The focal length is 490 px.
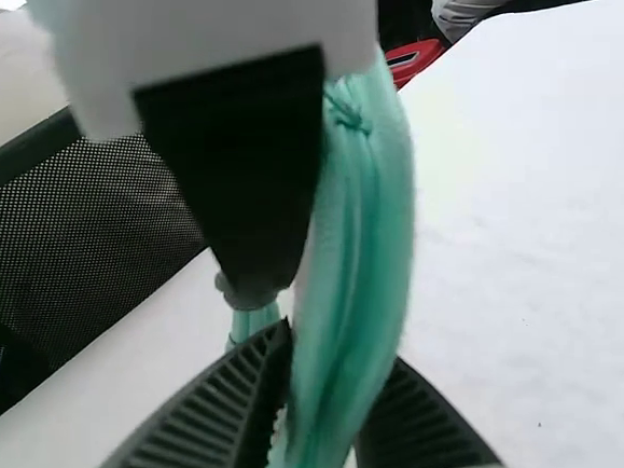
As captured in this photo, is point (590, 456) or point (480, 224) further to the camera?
point (480, 224)

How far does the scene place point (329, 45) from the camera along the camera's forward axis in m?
0.074

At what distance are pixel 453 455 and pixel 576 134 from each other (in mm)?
361

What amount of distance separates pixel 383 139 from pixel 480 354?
197 mm

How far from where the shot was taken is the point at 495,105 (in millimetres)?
481

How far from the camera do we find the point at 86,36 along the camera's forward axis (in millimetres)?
69

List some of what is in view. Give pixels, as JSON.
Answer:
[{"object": "black mesh chair", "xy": [75, 251]}]

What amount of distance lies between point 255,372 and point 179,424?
0.021 meters

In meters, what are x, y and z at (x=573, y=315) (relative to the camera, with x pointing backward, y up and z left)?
(-0.248, -0.042, -0.135)

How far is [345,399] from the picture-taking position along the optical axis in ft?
0.346

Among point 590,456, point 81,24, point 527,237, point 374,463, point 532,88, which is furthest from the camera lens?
point 532,88

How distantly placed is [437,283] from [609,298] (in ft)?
0.326

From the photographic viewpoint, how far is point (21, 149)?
1.658ft

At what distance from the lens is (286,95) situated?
0.254ft

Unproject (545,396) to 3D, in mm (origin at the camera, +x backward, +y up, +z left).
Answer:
(-221, -75, -108)

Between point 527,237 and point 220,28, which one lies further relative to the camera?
point 527,237

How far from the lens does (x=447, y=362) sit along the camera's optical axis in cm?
26.2

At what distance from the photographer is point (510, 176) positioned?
37.4 cm
